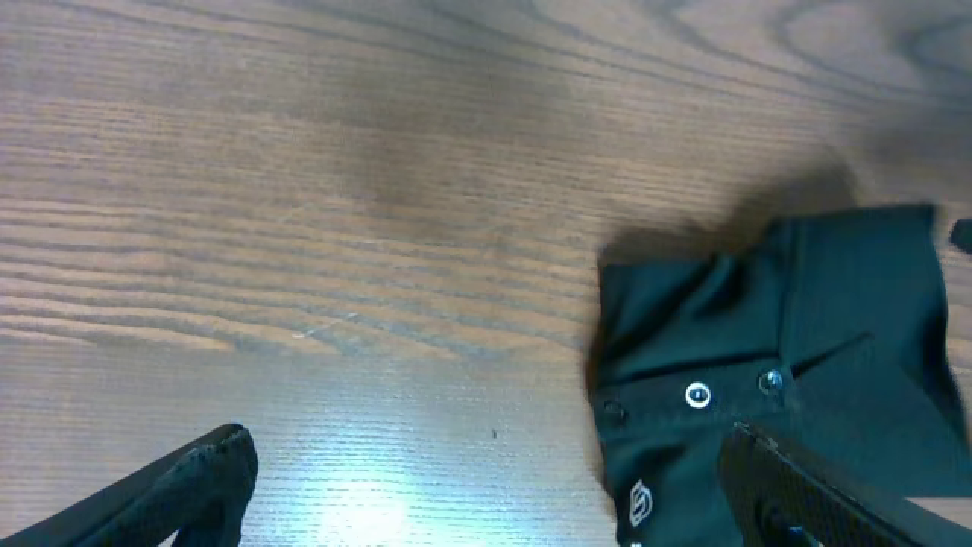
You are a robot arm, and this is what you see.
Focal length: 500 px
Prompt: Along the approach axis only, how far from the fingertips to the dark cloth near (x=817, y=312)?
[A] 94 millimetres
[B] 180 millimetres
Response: B

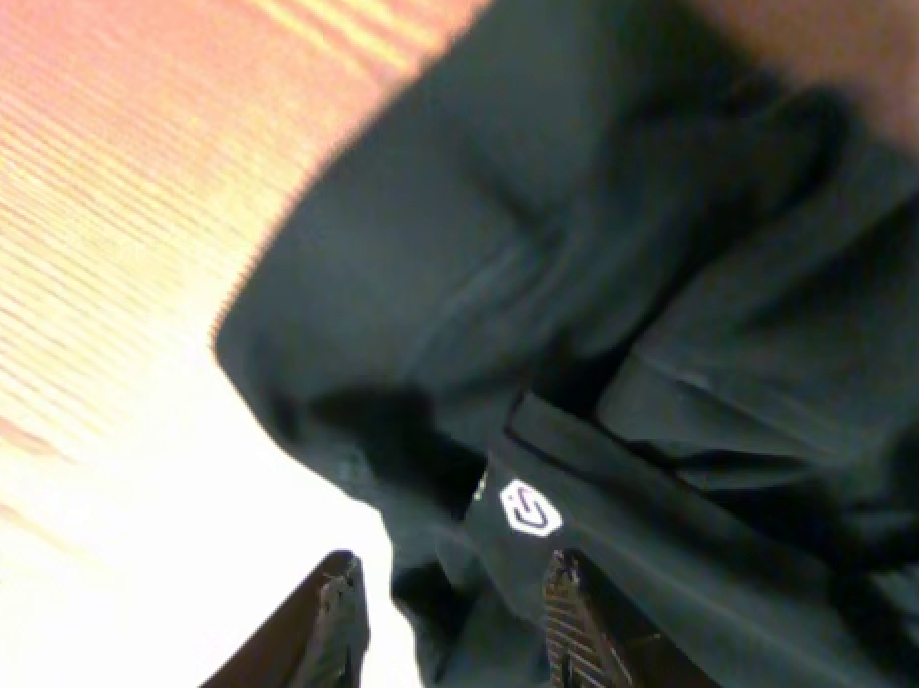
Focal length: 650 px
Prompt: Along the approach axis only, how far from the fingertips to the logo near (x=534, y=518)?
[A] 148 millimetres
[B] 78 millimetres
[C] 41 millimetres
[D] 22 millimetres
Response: B

